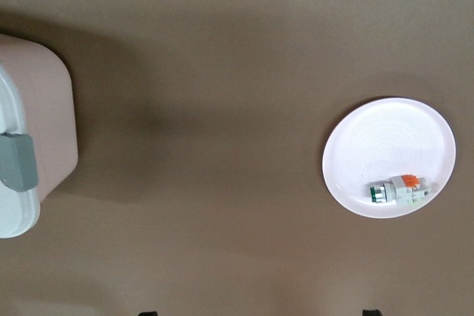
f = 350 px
Measured from the camera, the plate at (393, 136) is 48.4 cm away.
The real-world width of the plate at (393, 136) is close to 18.6 cm.
